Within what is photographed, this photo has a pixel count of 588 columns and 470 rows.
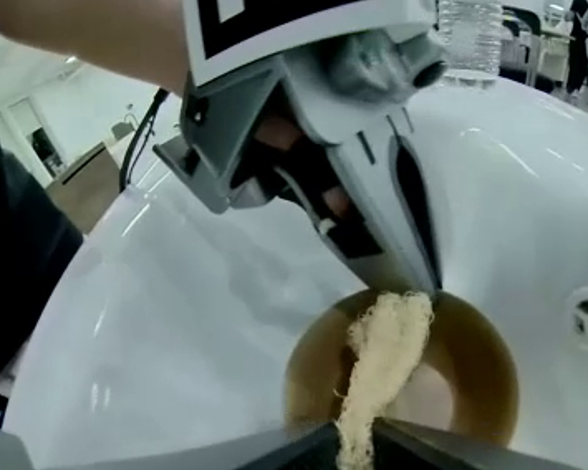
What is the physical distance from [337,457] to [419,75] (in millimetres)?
162

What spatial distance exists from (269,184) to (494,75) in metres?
0.264

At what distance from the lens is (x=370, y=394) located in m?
0.087

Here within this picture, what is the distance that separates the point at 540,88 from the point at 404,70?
1015 mm

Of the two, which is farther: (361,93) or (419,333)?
(419,333)

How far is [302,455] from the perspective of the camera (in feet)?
0.199

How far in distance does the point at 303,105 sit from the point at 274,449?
10.1cm

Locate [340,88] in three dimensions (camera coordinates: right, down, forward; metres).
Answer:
(0.012, -0.045, 0.073)

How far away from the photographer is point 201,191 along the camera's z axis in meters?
0.142

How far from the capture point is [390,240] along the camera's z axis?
8.8cm

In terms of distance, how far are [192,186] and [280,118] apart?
0.250ft

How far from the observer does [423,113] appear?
202 millimetres

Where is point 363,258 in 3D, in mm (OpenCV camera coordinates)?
(29, 10, 102)

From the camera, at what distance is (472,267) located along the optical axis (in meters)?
0.142

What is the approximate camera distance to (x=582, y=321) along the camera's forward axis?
0.186 feet

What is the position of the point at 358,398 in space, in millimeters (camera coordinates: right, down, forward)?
(24, 68, 87)

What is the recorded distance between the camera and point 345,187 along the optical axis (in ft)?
0.264

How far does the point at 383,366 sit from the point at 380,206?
0.229 feet

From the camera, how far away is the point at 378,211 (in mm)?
83

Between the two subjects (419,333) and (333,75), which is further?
(419,333)
